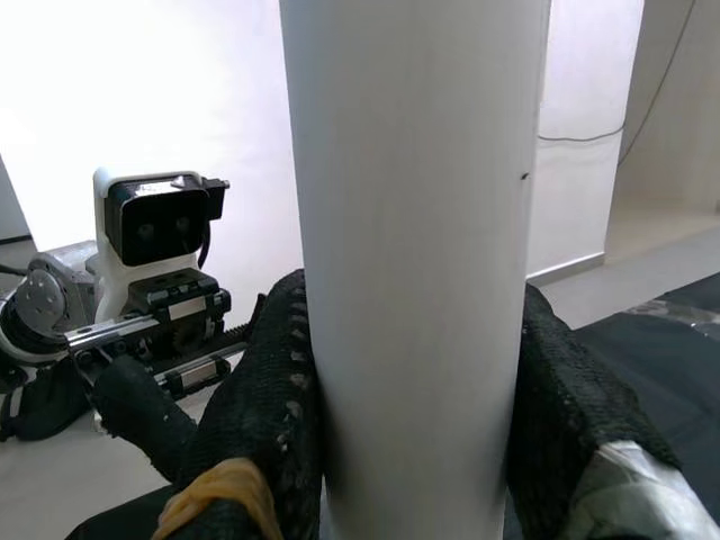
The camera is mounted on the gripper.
Is distance camera to the spot at pixel (484, 181) smaller than 0.09m? -> Yes
depth check: the spot at pixel (426, 379) vs the spot at pixel (650, 368), which is farther -> The spot at pixel (650, 368)
Judge whether the spot at pixel (320, 240) lies more than 0.08m away from the camera. -> No
I need the actual distance from the spot at pixel (161, 209) to the spot at pixel (501, 398), not the on-screen one. Report lengths in m. -> 0.195m
